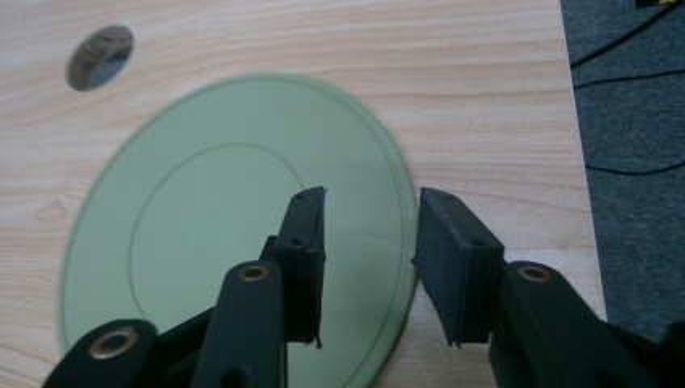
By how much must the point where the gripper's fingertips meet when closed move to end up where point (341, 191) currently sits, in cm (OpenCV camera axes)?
(-0.9, -0.7, 2.4)

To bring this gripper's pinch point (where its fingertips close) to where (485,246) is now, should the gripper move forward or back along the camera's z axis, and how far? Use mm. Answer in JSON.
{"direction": "back", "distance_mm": 43}

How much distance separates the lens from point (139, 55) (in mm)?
203

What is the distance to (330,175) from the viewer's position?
14.0 centimetres

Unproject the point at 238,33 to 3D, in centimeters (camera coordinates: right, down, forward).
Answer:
(-5.6, -8.6, 18.8)

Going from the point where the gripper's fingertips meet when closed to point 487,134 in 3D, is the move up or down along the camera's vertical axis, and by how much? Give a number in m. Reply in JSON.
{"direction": "up", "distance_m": 0.029}

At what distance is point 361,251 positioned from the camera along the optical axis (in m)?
0.127

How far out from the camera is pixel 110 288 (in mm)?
147

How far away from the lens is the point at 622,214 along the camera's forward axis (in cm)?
65.2

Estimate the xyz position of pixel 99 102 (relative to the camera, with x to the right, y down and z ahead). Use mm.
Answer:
(-138, -52, 198)

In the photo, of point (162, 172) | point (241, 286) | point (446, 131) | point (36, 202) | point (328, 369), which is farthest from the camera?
point (36, 202)

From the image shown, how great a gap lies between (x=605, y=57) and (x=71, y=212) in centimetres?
96.8

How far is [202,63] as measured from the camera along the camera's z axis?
7.36 inches

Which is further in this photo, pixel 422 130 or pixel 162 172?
pixel 162 172

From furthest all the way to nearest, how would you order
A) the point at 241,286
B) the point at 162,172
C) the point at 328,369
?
the point at 162,172 > the point at 328,369 > the point at 241,286

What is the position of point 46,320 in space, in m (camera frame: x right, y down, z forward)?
(-0.132, 0.057, 0.156)

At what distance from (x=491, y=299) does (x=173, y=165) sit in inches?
5.75

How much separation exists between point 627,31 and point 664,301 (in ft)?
1.870

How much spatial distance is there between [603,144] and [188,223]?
817 millimetres

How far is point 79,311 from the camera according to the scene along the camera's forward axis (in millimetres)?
148

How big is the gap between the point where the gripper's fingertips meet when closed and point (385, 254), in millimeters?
20

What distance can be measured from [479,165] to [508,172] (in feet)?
0.033

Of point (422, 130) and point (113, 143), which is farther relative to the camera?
point (113, 143)

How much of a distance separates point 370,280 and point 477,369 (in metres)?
0.042

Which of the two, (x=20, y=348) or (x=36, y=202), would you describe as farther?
(x=36, y=202)

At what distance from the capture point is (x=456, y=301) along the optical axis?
0.074 m

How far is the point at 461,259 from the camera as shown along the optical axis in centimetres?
7.1
